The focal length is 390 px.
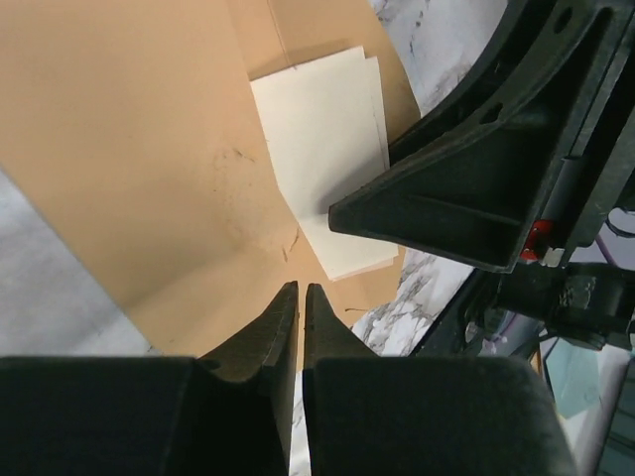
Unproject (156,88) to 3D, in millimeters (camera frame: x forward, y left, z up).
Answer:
(145, 62, 58)

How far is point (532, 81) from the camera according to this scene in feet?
0.409

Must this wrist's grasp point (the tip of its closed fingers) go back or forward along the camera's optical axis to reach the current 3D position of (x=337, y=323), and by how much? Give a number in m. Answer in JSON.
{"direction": "back", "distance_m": 0.048}

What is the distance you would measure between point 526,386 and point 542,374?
80.9cm

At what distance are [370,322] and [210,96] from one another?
0.202 metres

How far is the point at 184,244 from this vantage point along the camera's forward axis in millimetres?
168

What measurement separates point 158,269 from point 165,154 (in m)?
0.048

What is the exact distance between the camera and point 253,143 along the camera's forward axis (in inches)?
7.04

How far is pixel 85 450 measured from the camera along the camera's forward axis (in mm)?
29

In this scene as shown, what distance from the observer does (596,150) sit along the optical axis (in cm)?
13.8

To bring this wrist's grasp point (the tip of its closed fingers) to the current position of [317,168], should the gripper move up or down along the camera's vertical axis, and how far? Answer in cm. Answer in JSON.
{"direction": "up", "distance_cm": 5.5}

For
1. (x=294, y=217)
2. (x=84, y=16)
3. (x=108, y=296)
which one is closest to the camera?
(x=84, y=16)

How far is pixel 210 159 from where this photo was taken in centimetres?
16.7

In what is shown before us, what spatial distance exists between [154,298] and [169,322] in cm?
1.4

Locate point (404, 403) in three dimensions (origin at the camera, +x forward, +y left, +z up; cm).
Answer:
(3.1, -0.7, -1.3)

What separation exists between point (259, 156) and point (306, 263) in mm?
68

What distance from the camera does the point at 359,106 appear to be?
0.183 m

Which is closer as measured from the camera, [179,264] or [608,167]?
[608,167]

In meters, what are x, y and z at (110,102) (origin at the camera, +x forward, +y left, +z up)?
(0.135, 0.074, 0.049)

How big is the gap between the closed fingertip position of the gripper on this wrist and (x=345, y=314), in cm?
11.8

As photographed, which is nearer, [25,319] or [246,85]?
[25,319]

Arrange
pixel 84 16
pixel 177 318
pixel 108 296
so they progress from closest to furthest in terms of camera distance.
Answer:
1. pixel 84 16
2. pixel 108 296
3. pixel 177 318

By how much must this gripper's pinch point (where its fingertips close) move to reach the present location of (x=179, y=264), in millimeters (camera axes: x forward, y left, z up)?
(20, 55, 9)

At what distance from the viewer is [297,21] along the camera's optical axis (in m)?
0.174

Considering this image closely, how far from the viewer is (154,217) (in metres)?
0.156

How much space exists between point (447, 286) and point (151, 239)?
31.0 cm

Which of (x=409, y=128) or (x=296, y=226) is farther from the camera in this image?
(x=296, y=226)
